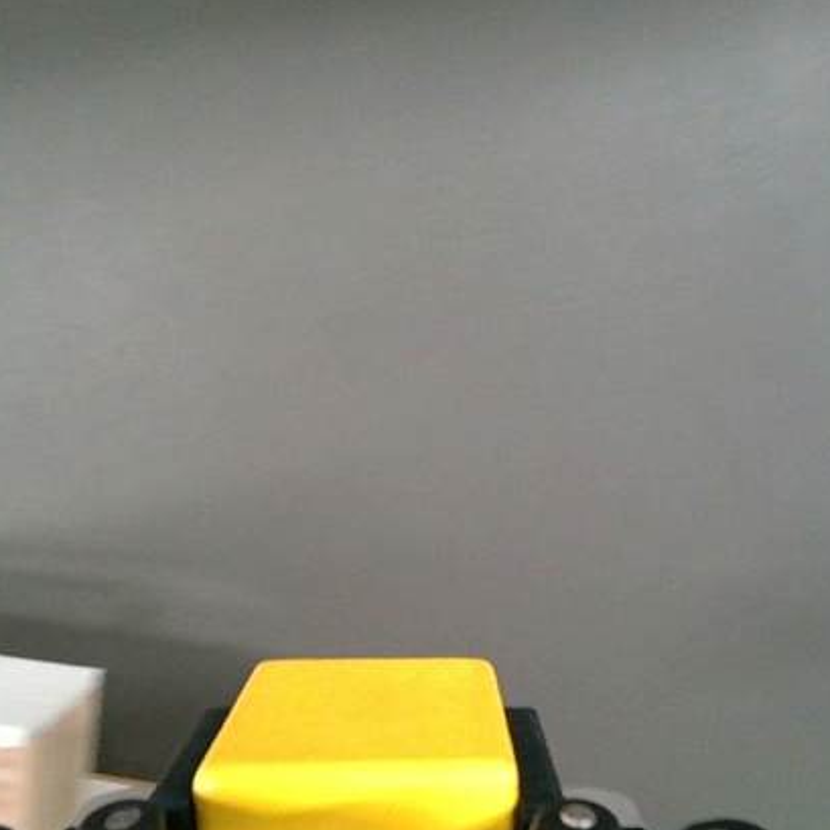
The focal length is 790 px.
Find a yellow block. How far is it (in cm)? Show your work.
Position in the image: (356, 778)
Edges: (197, 812), (512, 812)
Size in pixels = 512 − 197 = 315 px
Actual size ≈ 4.7 cm
Distance = focal length × actual size / size in pixels = 790 × 4.7 / 315 = 11.8 cm
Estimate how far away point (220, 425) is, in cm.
50.6
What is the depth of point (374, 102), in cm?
47.9
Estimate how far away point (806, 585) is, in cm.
51.3
